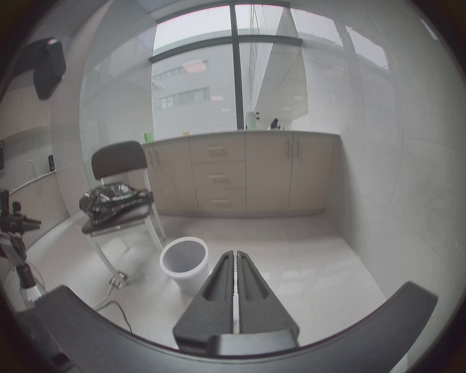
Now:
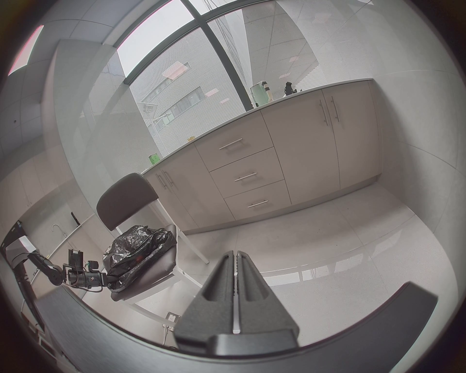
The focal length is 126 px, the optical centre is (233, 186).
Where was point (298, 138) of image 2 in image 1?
[264, 161]
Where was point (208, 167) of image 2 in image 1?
[192, 160]
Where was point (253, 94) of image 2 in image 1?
[246, 117]
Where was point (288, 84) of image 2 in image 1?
[275, 120]
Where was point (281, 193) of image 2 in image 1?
[240, 198]
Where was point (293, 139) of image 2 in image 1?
[261, 160]
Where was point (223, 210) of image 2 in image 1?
[191, 198]
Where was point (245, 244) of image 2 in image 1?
[201, 233]
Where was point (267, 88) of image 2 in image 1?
[258, 118]
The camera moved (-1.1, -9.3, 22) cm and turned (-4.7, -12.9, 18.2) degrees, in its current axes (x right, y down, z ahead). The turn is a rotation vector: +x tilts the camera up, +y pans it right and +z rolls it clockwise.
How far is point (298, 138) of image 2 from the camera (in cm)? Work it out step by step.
In image 1: (264, 161)
Lens distortion: too large to triangulate
Depth ≈ 63.9 cm
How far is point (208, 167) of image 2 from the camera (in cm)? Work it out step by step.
In image 1: (192, 160)
Lens distortion: small
Corrected for the turn = (192, 160) rotated by (4.7, 12.9, -18.2) degrees = (214, 160)
Shift in y = 160 − 167 = -7 px, too small to triangulate
Depth ≈ 82.3 cm
